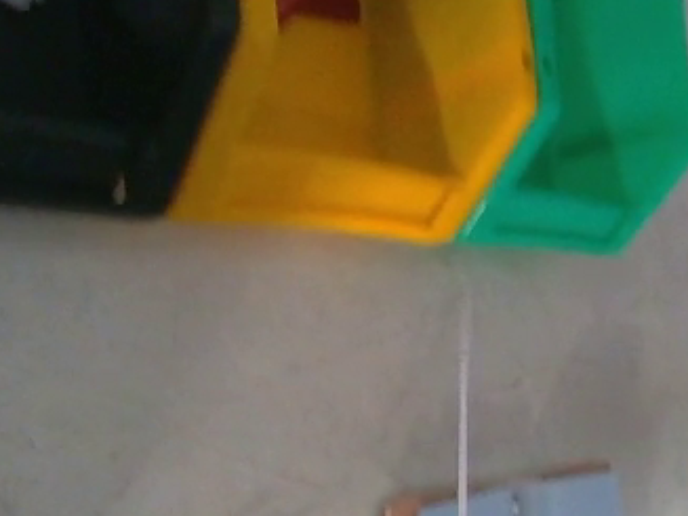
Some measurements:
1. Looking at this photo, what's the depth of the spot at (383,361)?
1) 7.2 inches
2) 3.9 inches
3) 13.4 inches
3)
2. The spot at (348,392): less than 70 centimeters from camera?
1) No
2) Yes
2)
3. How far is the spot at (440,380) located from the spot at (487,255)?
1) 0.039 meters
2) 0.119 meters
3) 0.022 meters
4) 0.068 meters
4)
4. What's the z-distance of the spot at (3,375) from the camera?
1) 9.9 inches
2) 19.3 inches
1)
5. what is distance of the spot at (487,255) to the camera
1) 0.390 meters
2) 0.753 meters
1)
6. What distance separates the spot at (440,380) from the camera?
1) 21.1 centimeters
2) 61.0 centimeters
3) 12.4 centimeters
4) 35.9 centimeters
4)
